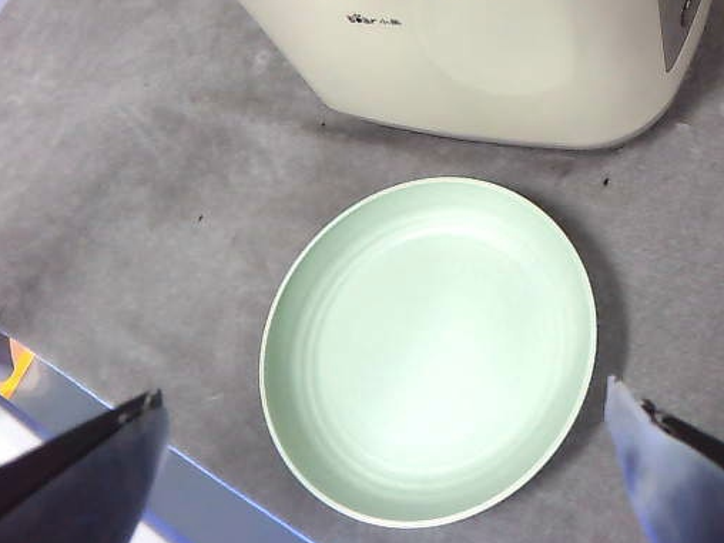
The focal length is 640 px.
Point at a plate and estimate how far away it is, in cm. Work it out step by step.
Pixel: (429, 354)
Edges: (299, 482), (555, 226)
Apparent size = √((555 - 299)² + (482 - 226)²) = 362 px
True size ≈ 19.8 cm
Distance from the camera = focal length × true size / apparent size = 640 × 19.8 / 362 = 35.0 cm
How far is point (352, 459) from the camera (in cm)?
36.6
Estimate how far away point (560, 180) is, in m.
0.385
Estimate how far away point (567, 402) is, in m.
0.321
